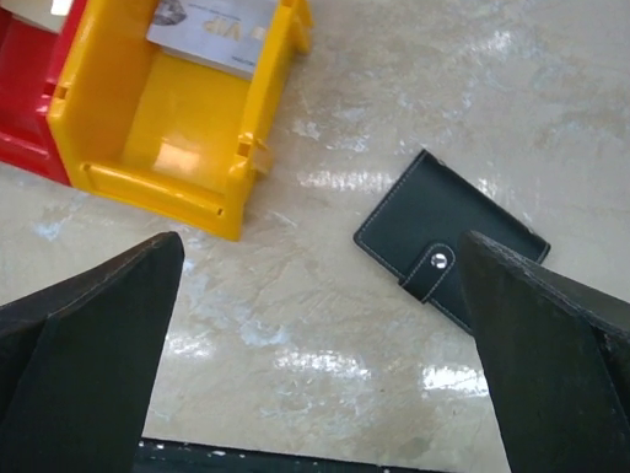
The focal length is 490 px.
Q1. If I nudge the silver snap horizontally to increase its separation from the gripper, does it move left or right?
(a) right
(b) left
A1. a

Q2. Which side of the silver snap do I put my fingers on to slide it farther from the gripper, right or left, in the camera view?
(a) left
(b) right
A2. a

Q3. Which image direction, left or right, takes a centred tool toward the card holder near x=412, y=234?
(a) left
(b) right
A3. b

